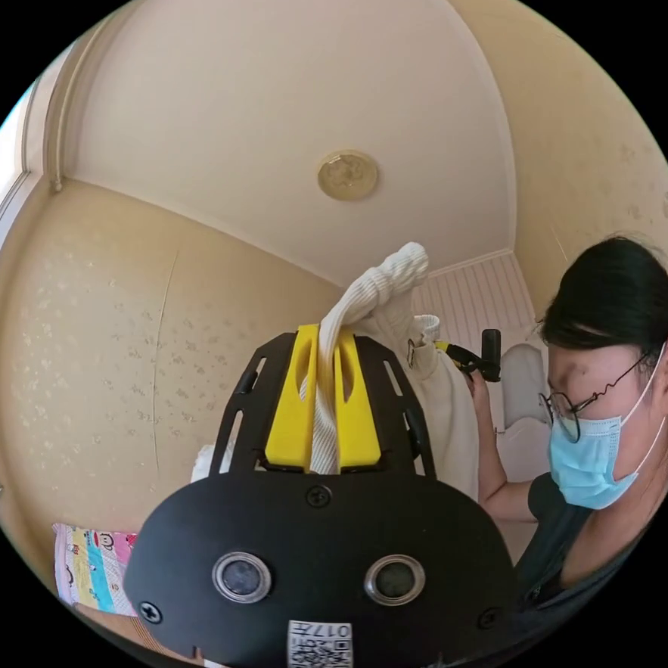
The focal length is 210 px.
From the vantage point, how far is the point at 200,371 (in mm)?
1271

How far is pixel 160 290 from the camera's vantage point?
1.16 m

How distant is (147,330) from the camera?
1.04m

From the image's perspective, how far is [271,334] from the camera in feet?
5.93

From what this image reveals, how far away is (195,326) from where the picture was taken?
1320 millimetres

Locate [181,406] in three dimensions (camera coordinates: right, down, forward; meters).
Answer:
(-0.968, 0.469, 1.108)

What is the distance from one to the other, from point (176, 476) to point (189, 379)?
0.65m

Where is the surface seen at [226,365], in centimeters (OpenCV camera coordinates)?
(-78.8, 23.1, 143.8)

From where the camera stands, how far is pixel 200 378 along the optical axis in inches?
49.50

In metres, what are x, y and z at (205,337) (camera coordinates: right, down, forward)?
(-0.920, 0.030, 1.361)

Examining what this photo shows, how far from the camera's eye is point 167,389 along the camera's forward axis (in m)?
1.07

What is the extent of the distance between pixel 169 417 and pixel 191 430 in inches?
6.76

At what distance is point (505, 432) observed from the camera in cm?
168.6

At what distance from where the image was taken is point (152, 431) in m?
0.91
